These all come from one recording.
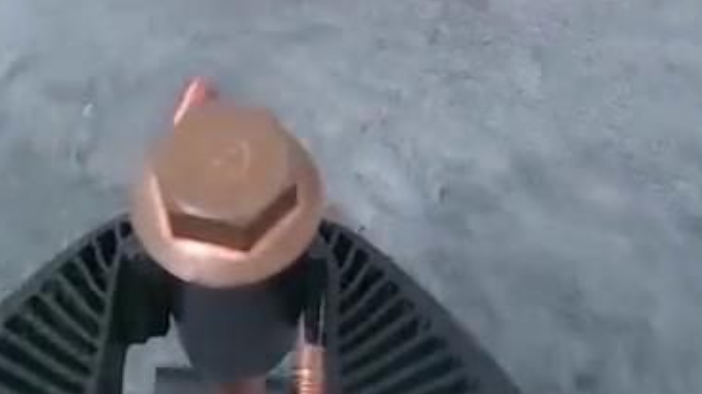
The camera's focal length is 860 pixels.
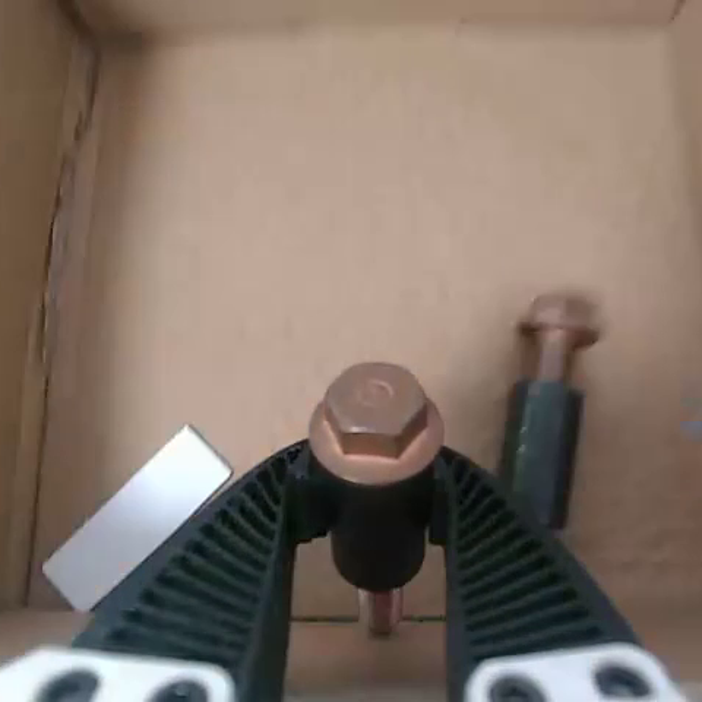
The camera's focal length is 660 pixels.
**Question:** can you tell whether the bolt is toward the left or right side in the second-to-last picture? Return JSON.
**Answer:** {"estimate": "left"}

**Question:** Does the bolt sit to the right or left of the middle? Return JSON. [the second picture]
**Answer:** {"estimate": "right"}

